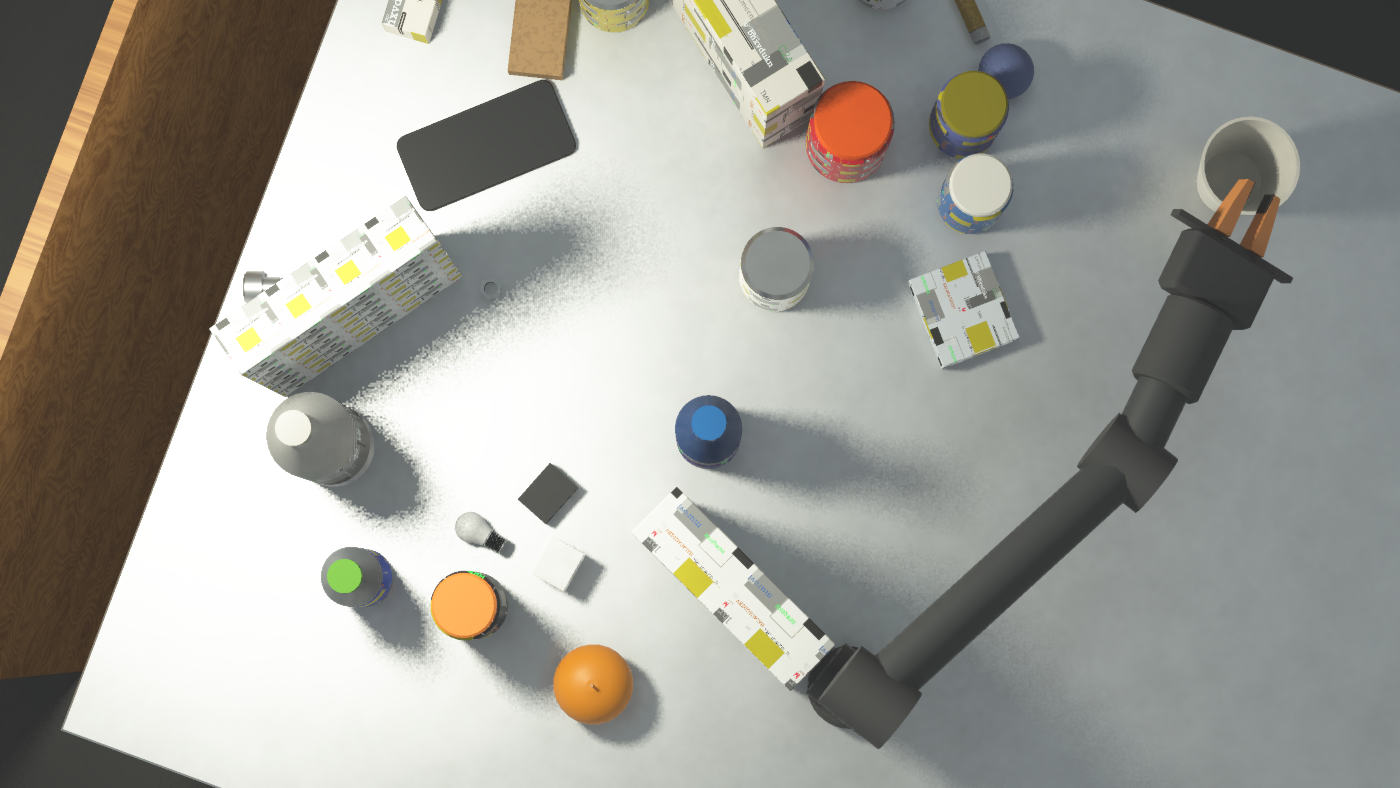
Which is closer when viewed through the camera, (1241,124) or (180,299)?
(1241,124)

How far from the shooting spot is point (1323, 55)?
386.6 centimetres

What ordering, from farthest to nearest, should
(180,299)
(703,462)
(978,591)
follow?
(180,299)
(703,462)
(978,591)

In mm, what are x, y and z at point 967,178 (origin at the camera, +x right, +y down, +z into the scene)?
(239, -193, 2898)

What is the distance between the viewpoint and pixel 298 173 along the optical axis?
3030 millimetres

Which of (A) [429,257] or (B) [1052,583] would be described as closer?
(A) [429,257]

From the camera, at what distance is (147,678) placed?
299.9 centimetres

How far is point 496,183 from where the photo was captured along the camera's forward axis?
9.914 feet

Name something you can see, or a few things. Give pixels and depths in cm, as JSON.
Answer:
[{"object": "box", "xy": [733, 589], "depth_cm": 272.2}]

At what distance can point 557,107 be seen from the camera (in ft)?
9.927

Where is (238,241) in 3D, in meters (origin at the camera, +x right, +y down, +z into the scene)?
(-0.542, -0.179, 3.803)

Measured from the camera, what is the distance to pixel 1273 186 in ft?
9.779

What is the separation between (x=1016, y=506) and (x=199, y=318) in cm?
115.0

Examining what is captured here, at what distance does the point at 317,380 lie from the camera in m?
3.017

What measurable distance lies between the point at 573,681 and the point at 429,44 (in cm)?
61.3

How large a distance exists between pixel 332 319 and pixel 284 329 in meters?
0.053

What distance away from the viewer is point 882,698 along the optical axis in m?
2.586

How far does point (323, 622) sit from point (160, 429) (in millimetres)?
811
